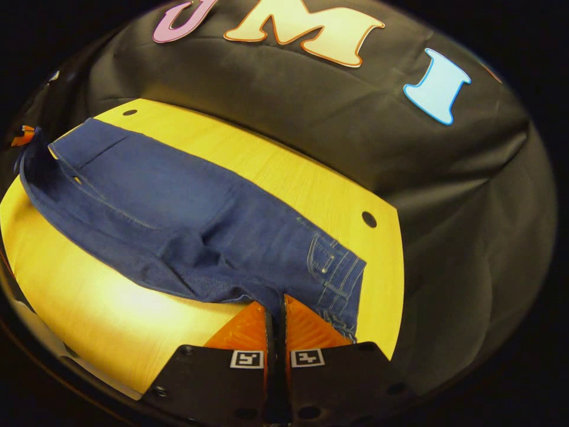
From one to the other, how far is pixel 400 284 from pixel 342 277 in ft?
0.64

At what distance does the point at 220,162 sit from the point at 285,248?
24.9cm

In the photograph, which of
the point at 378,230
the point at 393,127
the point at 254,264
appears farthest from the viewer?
the point at 378,230

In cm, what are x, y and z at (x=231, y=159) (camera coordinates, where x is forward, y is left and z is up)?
(39.8, 11.7, 13.9)

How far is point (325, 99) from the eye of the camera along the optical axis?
0.33 m

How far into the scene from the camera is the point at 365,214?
464 millimetres

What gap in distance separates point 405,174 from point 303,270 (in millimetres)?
391

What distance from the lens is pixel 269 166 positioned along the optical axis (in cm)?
43.0

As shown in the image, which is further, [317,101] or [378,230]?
[378,230]

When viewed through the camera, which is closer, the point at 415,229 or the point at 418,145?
the point at 418,145

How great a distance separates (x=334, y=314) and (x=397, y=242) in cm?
31.9

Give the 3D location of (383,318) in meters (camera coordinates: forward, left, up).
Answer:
(0.290, -0.206, -0.237)

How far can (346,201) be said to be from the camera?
0.46 m

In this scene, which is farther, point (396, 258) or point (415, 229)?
point (415, 229)

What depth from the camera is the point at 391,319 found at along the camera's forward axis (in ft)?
0.96

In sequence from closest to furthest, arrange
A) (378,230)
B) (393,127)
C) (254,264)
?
(254,264)
(393,127)
(378,230)

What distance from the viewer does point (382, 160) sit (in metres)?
0.41

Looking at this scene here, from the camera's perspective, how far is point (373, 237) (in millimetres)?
421

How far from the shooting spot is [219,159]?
38.4 centimetres

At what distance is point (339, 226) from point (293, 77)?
0.39m

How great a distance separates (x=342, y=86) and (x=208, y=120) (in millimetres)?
375

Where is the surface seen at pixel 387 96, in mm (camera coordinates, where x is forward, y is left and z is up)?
(288, -226, 285)

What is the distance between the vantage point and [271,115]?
1.300 ft
